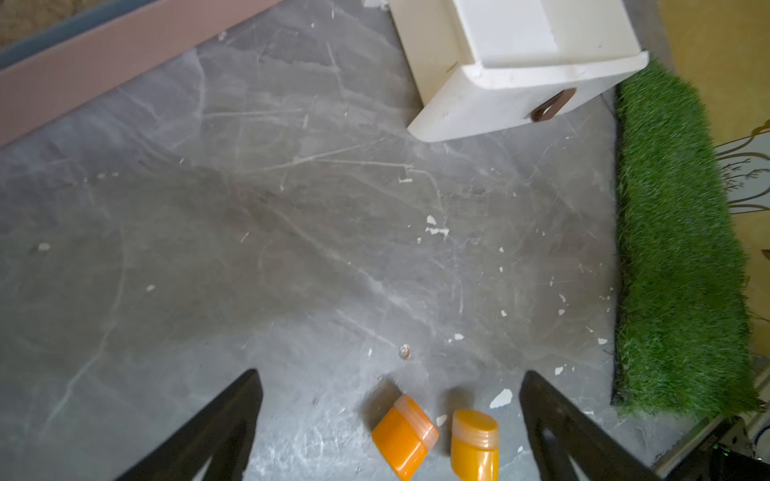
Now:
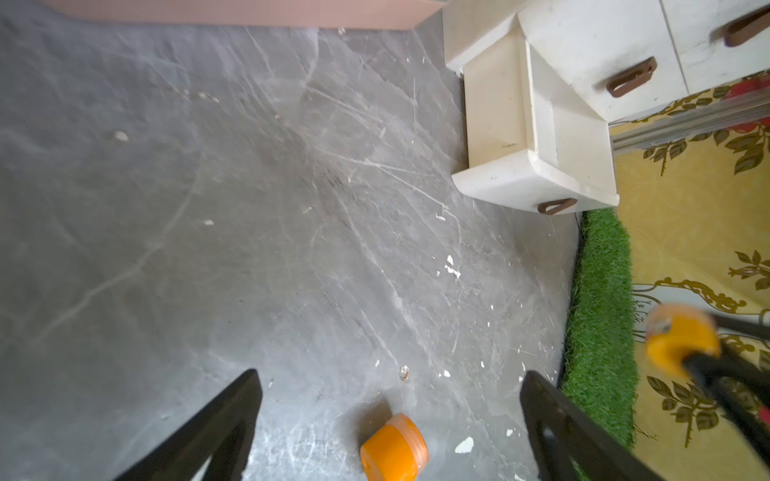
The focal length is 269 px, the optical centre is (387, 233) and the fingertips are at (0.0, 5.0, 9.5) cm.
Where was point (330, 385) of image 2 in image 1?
[323, 387]
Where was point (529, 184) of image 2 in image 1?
[491, 101]
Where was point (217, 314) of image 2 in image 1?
[187, 363]
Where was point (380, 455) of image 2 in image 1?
[383, 441]
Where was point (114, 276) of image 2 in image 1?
[85, 363]
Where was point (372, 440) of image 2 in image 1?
[380, 425]
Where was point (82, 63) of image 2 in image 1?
out of view
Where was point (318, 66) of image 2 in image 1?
[208, 88]
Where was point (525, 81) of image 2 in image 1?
out of view
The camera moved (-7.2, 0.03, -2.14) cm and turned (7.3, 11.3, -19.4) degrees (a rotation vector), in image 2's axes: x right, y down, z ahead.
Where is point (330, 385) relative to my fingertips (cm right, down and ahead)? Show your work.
Same point in image 1: (323, 387)
Lens distortion: small
Without the rotation = (323, 387) rotated by (-7.3, -11.3, 19.4) degrees = (191, 407)
Disparity in x = 191 − 330 = -139 px
Pixels from centre = 191 − 387 = -196 px
Depth = (focal length × move right − pixels from centre × move ahead) ÷ disparity = (269 × (-7.2) − (-196) × (-2.14)) ÷ (-139) = (-1936.8 − 419.44) ÷ (-139) = -2356.24 ÷ (-139) = 17.0 cm
Right of the camera ≈ -3.6 cm
Down from the camera ≈ 9.0 cm
From the fingertips = (right, down, depth) − fingertips = (-3.6, 9.0, 17.0) − (0.0, 5.0, 9.5) = (-3.6, 4.0, 7.5) cm
Between the fingers? no
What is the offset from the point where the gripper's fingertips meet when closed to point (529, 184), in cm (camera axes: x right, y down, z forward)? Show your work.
Same point in image 1: (491, 101)
Lens distortion: small
Without the rotation = (491, 101) rotated by (-7.3, -11.3, 19.4) degrees = (459, 176)
Disparity in x = 459 − 529 = -70 px
Pixels from centre = 459 − 387 = 72 px
Depth = (focal length × move right − pixels from centre × move ahead) ÷ disparity = (269 × (-7.2) − 72 × (-2.14)) ÷ (-70) = (-1936.8 − (-154.08)) ÷ (-70) = -1782.72 ÷ (-70) = 25.5 cm
Right of the camera ≈ 13.4 cm
Down from the camera ≈ -4.4 cm
From the fingertips = (right, down, depth) − fingertips = (13.4, -4.4, 25.5) − (0.0, 5.0, 9.5) = (13.4, -9.4, 16.0) cm
Between the fingers? no
